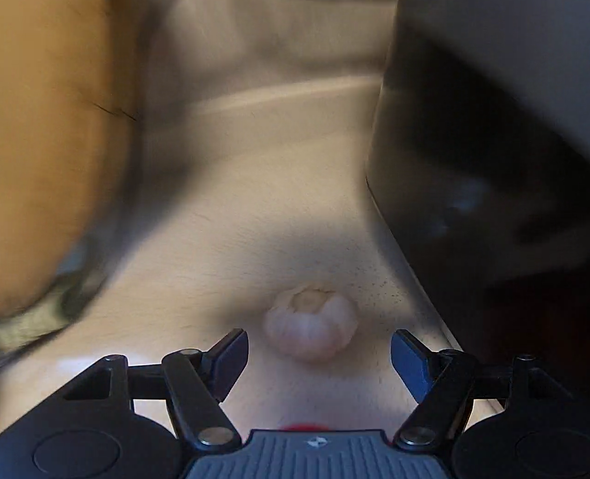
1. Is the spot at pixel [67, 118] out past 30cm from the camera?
No
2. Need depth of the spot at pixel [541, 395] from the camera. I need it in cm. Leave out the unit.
6.3
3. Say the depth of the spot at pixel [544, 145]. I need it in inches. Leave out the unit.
4.1
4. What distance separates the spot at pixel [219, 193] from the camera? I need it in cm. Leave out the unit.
31.4
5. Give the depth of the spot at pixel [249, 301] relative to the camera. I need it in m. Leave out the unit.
0.243
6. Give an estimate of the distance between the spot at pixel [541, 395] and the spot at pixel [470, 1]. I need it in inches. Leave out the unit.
6.3
